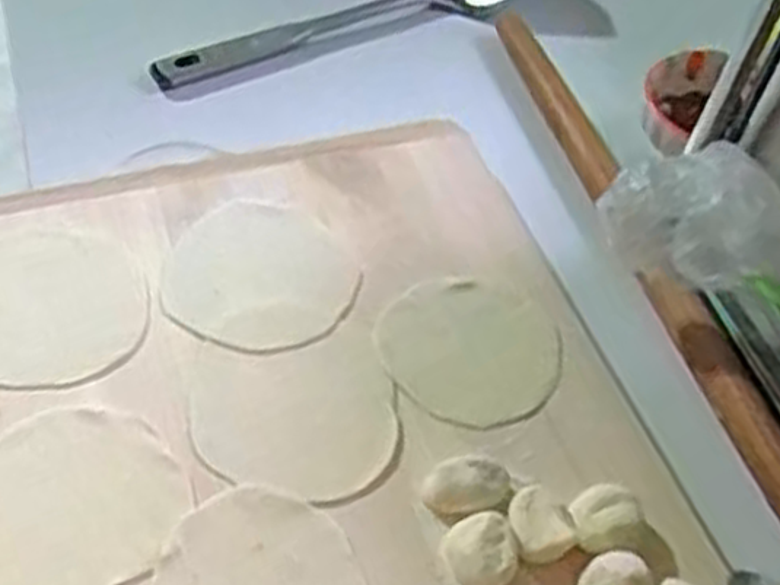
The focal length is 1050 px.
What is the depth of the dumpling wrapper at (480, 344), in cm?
55.7
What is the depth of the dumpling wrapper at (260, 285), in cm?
58.7
